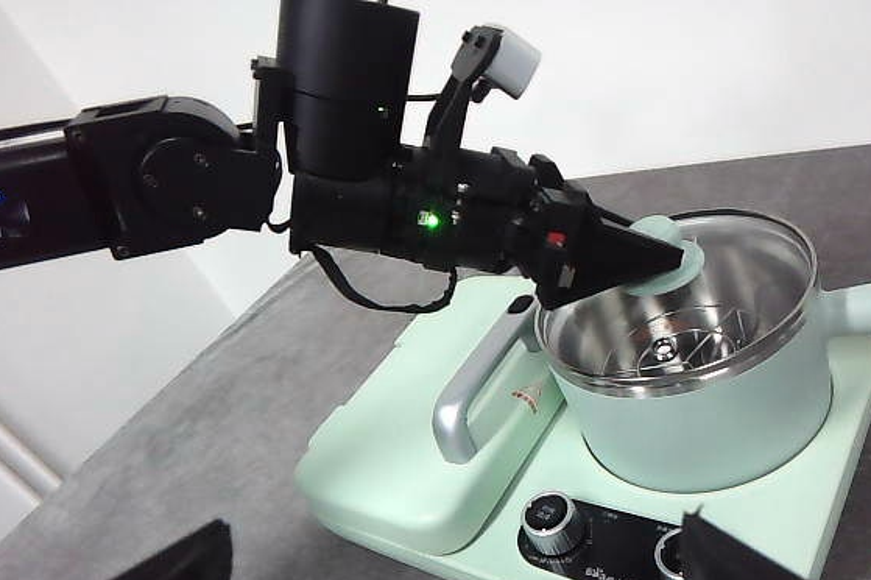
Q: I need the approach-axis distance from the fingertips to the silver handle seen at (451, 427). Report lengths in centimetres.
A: That'd be 30.0cm.
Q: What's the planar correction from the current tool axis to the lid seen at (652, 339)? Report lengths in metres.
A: Shift 0.113m right and 0.056m down.
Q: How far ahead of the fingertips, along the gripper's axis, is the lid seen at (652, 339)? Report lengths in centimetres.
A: 27.9cm more.
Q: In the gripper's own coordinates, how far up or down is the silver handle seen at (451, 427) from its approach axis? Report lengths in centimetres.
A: Move 12.3cm down.
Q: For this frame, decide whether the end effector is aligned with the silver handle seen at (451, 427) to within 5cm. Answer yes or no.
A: no
